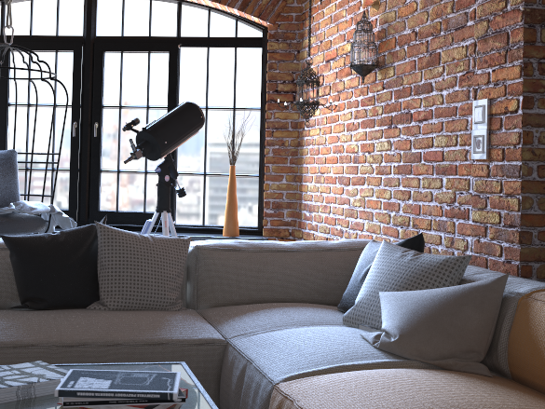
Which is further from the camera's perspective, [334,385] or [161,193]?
[161,193]

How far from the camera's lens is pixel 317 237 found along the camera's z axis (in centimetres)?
569

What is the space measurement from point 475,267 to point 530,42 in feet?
3.00

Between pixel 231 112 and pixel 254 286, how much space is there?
40.5 m

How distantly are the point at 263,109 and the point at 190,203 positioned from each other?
38026mm

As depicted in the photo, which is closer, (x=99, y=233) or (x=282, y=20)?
(x=99, y=233)

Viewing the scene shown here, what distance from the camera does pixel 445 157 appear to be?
3.92 metres

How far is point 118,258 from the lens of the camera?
3.49 meters

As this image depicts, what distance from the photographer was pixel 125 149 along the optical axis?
143 ft

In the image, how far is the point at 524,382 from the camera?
264 centimetres

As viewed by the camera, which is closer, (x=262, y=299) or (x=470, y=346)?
(x=470, y=346)

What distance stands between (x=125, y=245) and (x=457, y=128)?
5.20 ft

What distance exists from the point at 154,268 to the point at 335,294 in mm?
913

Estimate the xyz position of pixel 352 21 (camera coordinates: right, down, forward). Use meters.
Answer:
(0.49, -1.13, 5.09)

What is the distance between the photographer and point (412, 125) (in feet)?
14.0

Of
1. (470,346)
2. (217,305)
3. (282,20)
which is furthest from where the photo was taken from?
(282,20)

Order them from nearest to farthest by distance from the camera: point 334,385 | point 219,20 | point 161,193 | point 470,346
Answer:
point 334,385, point 470,346, point 161,193, point 219,20

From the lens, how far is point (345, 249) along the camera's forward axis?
13.3 feet

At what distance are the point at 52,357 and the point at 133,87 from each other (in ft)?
137

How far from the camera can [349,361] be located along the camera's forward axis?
266cm

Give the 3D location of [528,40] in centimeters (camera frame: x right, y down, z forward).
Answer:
(101, -65, 331)

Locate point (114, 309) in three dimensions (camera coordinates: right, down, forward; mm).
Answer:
(-659, 437, 3433)

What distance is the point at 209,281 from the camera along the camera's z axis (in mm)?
3839
